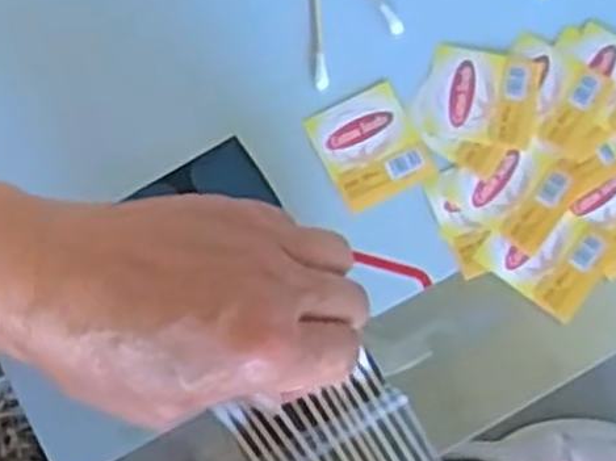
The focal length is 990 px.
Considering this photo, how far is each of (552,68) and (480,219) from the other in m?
0.07

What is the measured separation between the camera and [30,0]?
1.335ft

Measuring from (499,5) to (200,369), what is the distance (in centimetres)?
21.0

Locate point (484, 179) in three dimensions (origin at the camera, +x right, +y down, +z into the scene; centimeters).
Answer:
(6.9, -2.0, 39.9)

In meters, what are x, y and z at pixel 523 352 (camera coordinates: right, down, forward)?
(0.082, 0.047, 0.387)

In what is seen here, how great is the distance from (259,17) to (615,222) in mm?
164

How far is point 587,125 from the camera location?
0.41 m

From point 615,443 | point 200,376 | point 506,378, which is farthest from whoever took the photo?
point 615,443

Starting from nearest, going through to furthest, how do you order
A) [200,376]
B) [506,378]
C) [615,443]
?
[200,376] < [506,378] < [615,443]

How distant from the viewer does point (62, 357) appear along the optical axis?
0.30m

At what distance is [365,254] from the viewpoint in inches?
15.34

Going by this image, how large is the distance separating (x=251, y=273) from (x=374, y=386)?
0.08 metres

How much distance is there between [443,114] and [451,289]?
2.80 inches

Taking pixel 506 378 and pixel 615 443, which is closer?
pixel 506 378

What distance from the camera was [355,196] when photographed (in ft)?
1.30

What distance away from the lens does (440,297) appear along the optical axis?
38.9 cm

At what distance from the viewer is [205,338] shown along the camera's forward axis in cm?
30.1

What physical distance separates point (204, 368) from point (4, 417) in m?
0.47

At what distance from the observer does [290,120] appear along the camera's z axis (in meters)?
0.40

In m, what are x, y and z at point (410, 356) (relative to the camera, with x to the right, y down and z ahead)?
(0.039, 0.048, 0.381)

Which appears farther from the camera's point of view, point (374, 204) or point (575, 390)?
point (575, 390)

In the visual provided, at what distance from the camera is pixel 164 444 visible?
1.199 feet
